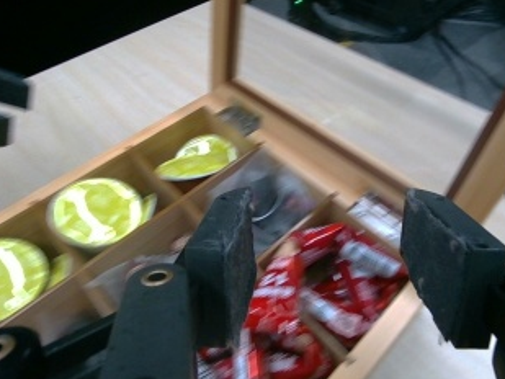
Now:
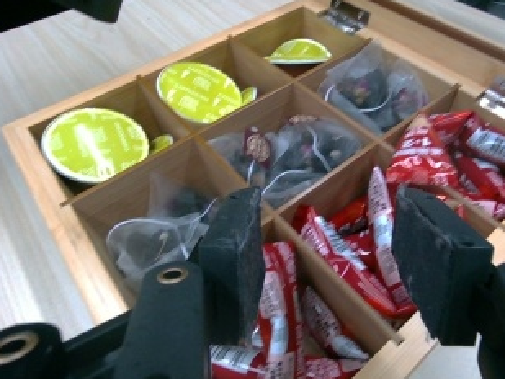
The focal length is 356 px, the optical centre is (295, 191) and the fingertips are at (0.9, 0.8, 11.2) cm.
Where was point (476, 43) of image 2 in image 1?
[348, 153]
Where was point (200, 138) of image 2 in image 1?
[84, 275]
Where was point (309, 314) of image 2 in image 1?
out of view
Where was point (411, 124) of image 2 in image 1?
[279, 250]
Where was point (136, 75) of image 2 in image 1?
[32, 201]
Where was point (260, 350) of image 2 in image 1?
out of view
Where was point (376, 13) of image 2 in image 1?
[268, 116]
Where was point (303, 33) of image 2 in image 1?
[207, 128]
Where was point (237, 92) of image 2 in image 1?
[137, 203]
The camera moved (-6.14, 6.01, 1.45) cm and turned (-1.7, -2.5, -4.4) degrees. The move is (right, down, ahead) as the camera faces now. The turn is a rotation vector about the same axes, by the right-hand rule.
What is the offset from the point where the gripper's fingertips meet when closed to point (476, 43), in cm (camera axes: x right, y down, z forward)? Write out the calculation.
Same point in image 1: (348, 153)
Lens distortion: small
Corrected for the turn = (348, 153) rotated by (1.7, 2.5, 4.4) degrees = (367, 147)
Shift in x = 367 − 476 = -109 px
Pixels from centre = 367 − 295 = 72 px
Depth = (focal length × move right − pixels from centre × move ahead) ÷ shift = (356 × (-6.14) − 72 × 1.45) ÷ (-109) = (-2185.84 − 104.4) ÷ (-109) = -2290.24 ÷ (-109) = 21.0 cm
Right of the camera ≈ 10.8 cm
Down from the camera ≈ -8.9 cm
From the fingertips = (right, down, depth) − fingertips = (10.8, -8.9, 21.0) − (0.9, 0.8, 11.2) = (9.9, -9.7, 9.8) cm
Between the fingers? no
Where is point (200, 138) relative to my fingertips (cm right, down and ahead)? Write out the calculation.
Same point in image 1: (84, 275)
Lens distortion: small
Corrected for the turn = (84, 275) rotated by (1.7, 2.5, 4.4) degrees = (100, 247)
Shift in y = 247 − 138 = 109 px
Pixels from centre = 247 − 191 = 56 px
Depth = (focal length × move down − pixels from centre × move ahead) ÷ shift = (356 × 6.01 − 56 × 1.45) ÷ 109 = (2139.56 − 81.2) ÷ 109 = 2058.36 ÷ 109 = 18.9 cm
Right of the camera = (x − centre x) × depth ÷ focal length = (200 − 295) × 18.9 ÷ 356 = -5.0 cm
Down from the camera = (y − centre y) × depth ÷ focal length = (138 − 191) × 18.9 ÷ 356 = -2.8 cm
From the fingertips = (right, down, depth) − fingertips = (-5.0, -2.8, 18.9) − (0.9, 0.8, 11.2) = (-5.9, -3.6, 7.7) cm
Between the fingers? no
